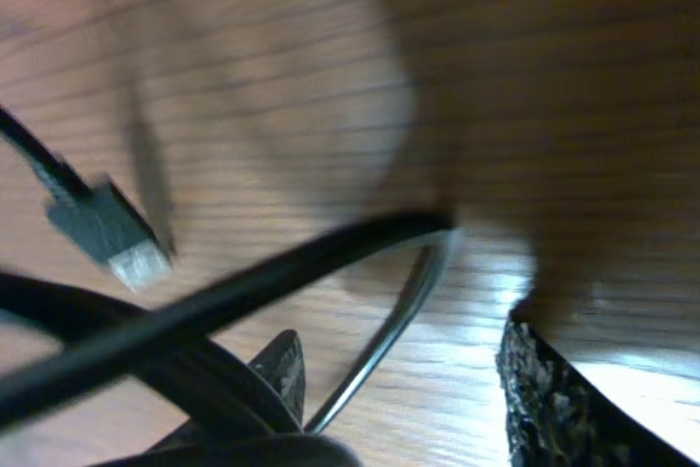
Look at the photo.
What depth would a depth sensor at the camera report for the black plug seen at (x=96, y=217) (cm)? 12.2 centimetres.
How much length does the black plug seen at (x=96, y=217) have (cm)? 3.1 centimetres.
